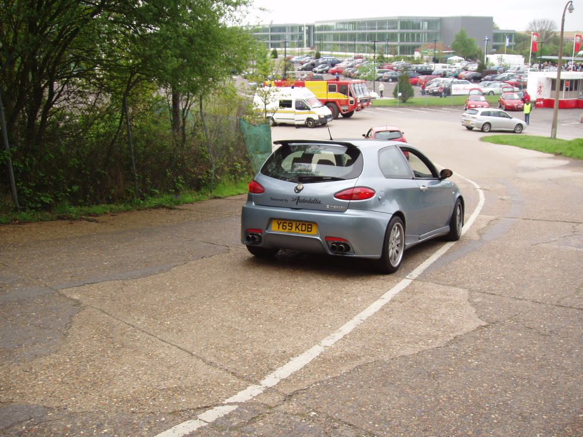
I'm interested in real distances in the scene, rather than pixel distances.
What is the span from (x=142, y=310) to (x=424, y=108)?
58299 mm

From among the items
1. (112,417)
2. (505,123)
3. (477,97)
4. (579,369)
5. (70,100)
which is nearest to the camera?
(112,417)

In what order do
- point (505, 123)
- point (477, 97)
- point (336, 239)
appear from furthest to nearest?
point (477, 97) > point (505, 123) > point (336, 239)

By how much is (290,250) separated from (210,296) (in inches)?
86.2

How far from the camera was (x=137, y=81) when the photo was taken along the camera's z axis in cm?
1191

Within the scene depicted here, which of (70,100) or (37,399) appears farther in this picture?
(70,100)

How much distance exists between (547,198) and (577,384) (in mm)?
12207

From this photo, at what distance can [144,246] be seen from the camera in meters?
8.87

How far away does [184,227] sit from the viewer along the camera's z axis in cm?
1056

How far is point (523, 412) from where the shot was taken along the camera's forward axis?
408cm

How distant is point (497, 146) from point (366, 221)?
1099 inches

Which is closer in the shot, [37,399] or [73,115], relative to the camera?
[37,399]

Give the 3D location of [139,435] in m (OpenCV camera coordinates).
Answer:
(-0.85, 1.22, 3.69)

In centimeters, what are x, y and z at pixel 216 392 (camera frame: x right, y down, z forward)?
(-49, 113, 427)

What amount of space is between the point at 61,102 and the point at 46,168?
1.18m

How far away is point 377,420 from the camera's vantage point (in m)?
3.94

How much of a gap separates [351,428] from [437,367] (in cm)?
119

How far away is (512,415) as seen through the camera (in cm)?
404

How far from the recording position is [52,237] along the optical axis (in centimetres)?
939

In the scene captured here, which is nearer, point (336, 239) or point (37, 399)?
point (37, 399)

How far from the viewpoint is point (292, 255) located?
845 cm

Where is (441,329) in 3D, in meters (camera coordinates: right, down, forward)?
(1.29, 0.95, 5.63)

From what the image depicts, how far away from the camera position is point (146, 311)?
5961 millimetres
